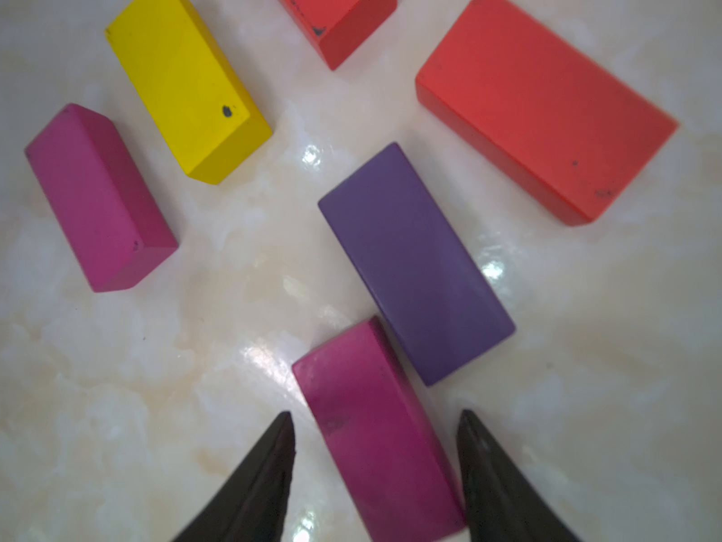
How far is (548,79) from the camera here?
76 mm

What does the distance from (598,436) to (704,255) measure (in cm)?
5.7

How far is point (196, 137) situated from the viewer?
0.332 feet

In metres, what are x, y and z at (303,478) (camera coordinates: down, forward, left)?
(0.069, 0.112, 0.020)

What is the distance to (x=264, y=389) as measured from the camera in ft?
0.38

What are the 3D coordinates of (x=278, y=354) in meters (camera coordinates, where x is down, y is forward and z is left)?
(0.028, 0.112, 0.030)

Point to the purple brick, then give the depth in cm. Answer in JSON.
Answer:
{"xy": [414, 262], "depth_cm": 8.6}

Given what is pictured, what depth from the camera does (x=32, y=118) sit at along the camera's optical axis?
13.8cm

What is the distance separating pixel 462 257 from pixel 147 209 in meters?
0.12

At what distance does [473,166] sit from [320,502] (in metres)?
0.12

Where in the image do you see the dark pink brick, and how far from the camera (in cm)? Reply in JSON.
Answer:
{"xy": [364, 390], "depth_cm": 8.3}

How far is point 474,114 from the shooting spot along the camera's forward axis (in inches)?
3.16

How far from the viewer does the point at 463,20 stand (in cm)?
8.0

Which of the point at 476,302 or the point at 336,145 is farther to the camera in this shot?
the point at 336,145

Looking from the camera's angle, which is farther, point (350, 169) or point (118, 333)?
point (118, 333)

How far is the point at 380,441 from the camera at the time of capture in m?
0.08

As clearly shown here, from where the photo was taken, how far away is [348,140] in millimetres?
103

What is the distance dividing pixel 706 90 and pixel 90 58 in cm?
22.0

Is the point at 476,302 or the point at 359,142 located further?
the point at 359,142
